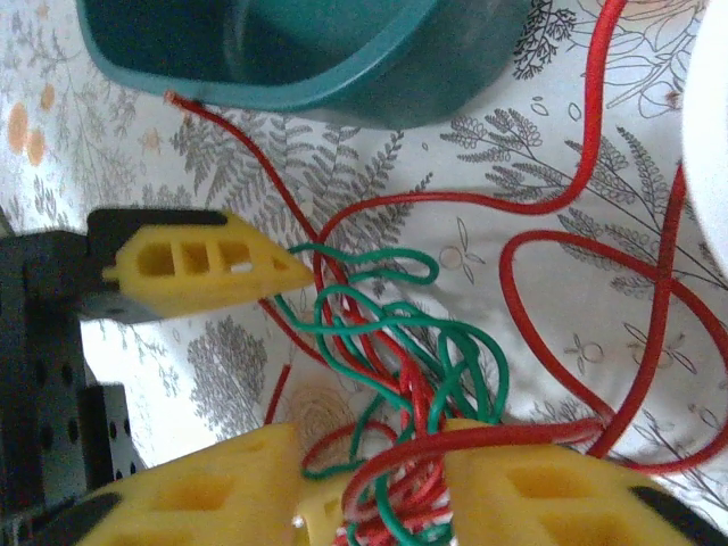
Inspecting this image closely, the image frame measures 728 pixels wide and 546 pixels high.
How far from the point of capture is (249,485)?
6.6 centimetres

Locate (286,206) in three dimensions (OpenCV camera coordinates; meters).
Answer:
(-0.035, -0.029, 0.193)

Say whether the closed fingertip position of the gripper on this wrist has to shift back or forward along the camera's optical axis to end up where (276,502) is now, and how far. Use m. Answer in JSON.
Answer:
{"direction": "back", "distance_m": 0.018}

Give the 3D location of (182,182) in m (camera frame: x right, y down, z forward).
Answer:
(-0.097, -0.048, 0.233)

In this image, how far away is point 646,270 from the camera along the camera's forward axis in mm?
120

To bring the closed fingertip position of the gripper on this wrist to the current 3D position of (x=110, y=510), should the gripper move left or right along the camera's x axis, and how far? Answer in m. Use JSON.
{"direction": "left", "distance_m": 0.036}

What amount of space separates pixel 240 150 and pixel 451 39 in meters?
0.132

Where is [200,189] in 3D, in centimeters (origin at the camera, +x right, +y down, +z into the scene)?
(-8.5, -4.2, 22.5)

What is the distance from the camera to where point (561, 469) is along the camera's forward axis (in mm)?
70

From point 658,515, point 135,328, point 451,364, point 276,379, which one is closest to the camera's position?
point 658,515

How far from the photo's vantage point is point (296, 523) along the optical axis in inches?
5.18

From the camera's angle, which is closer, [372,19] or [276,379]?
[372,19]

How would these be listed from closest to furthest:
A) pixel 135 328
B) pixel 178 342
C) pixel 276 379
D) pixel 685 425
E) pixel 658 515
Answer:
pixel 658 515, pixel 685 425, pixel 276 379, pixel 178 342, pixel 135 328

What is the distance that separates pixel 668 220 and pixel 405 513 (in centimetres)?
11.3

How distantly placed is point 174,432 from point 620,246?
227mm

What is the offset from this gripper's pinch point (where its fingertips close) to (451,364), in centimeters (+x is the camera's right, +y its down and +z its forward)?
(2.6, -0.5, 5.4)

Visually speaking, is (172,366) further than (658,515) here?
Yes

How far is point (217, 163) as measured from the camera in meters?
0.218

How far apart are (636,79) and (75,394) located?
184 mm

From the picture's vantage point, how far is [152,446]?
247 millimetres

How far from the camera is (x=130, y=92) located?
26.2cm

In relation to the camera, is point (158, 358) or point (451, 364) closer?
point (451, 364)

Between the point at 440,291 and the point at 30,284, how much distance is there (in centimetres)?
12.0

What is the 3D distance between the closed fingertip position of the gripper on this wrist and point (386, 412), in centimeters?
7.4

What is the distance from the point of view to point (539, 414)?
0.445 ft

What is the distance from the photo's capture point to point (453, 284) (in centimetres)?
15.1

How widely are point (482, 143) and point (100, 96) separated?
10.19 inches
